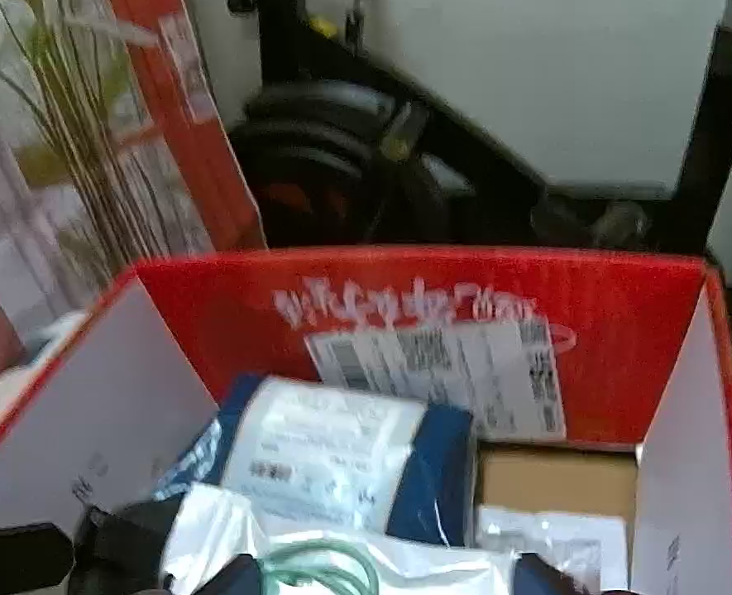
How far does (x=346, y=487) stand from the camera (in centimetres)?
27.6

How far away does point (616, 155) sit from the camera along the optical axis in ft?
3.209

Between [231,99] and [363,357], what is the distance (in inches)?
29.44

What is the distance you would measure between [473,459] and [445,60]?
0.876 meters

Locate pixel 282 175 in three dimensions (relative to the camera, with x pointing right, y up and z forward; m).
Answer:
(-0.126, 0.188, 0.922)

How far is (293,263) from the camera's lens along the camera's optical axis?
0.304 m

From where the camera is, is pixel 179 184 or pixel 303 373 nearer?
pixel 303 373

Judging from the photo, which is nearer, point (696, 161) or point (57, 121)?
point (57, 121)

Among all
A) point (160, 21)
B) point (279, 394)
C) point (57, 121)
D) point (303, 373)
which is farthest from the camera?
point (160, 21)

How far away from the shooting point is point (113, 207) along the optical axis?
65.4 centimetres

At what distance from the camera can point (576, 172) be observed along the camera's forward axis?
1027 mm

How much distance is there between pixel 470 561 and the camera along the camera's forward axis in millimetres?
224

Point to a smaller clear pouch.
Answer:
(549, 537)

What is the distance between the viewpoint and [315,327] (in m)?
0.322

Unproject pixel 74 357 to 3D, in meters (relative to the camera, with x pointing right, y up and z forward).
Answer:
(-0.152, -0.026, 0.297)

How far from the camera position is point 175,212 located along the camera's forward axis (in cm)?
73.1

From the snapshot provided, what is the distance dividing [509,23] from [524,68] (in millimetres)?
82

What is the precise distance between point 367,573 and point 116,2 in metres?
0.660
